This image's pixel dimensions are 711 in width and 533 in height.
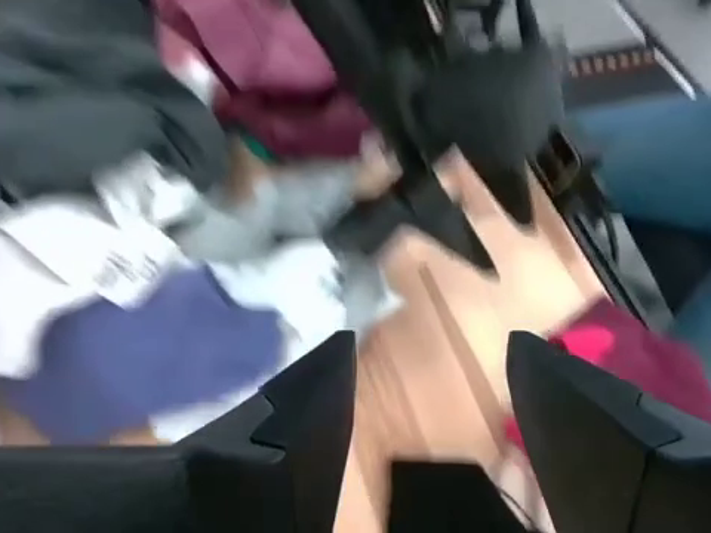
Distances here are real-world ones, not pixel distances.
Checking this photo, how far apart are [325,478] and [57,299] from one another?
25.2cm

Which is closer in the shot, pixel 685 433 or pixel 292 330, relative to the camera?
pixel 685 433

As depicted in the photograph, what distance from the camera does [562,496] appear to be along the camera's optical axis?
0.075 meters

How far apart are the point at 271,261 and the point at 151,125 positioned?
0.113m

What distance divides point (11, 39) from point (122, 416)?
0.791 feet

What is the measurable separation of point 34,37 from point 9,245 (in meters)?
0.132

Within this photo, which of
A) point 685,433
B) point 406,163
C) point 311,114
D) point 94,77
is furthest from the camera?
point 311,114

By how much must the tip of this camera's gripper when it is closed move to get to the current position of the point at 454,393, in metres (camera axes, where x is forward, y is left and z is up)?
(0.217, -0.050, -0.067)

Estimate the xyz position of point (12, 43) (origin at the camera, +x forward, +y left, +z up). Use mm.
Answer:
(308, 211, 137)

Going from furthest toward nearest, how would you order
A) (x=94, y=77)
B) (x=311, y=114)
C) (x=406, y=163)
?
(x=311, y=114)
(x=94, y=77)
(x=406, y=163)

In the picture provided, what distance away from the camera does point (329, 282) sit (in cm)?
31.7

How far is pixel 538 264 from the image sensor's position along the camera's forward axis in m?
0.380

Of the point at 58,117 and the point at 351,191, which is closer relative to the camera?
the point at 58,117

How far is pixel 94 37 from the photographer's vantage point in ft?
1.034

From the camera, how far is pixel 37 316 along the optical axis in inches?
10.48

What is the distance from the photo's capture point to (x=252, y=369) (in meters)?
0.279

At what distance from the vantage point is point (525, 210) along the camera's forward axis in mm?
310

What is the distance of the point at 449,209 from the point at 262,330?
5.08 inches

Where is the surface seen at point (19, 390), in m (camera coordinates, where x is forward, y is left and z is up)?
(0.276, 0.186, -0.069)

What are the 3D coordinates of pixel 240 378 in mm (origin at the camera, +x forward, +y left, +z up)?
(277, 65, -64)

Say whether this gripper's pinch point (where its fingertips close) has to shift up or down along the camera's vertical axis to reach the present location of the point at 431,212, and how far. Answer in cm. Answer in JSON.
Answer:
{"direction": "up", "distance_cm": 4.9}

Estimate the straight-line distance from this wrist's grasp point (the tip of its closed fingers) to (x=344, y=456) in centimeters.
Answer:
3.0

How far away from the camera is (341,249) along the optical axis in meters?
0.252

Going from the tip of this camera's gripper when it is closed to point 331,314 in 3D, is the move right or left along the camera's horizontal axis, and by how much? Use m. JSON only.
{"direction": "left", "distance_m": 0.032}

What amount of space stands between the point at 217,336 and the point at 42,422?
0.109 m

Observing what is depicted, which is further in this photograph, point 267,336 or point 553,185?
point 553,185

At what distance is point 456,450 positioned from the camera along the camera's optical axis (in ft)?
1.006
